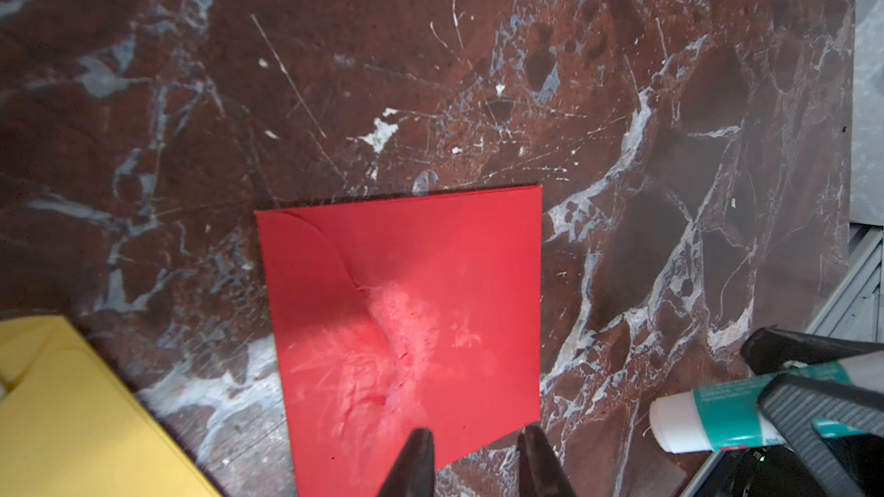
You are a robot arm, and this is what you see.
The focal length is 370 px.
Q: If the white cap seen at (680,434) were pushed straight away from the yellow envelope, which way would it move from the camera's view, right or left?
A: Right
Q: Moving the center of a region of interest from the white cap seen at (680,434) over to the yellow envelope, is the horizontal move to the right or left?
A: Left
Q: If the true camera distance of the yellow envelope were mistakenly recorded as the distance of the white cap seen at (680,434), would the recorded value for the white cap seen at (680,434) be too high or too low?
A: Too low
Q: A robot reported the white cap seen at (680,434) as the more distant object compared with the yellow envelope. Was that report accurate?
A: Yes
